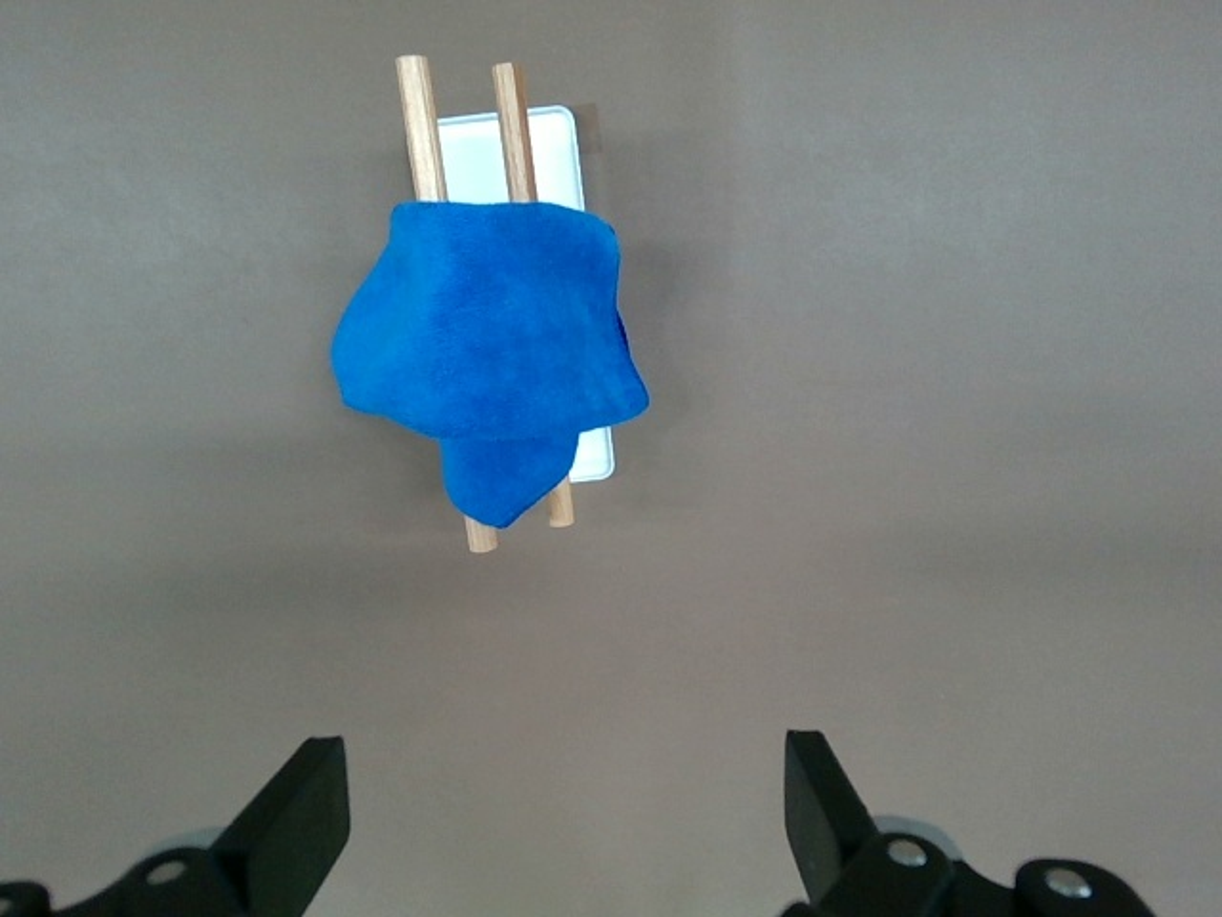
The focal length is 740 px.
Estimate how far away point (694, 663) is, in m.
0.55
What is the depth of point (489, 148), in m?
0.47
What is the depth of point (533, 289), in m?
0.37
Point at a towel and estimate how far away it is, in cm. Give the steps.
Position in the image: (482, 339)
Edges: (389, 233), (600, 427)
Size in pixels = sqrt((600 - 389)^2 + (427 - 233)^2) = 287 px
True size: about 14.7 cm
Depth = focal length * true size / size in pixels = 740 * 14.7 / 287 = 37.9 cm
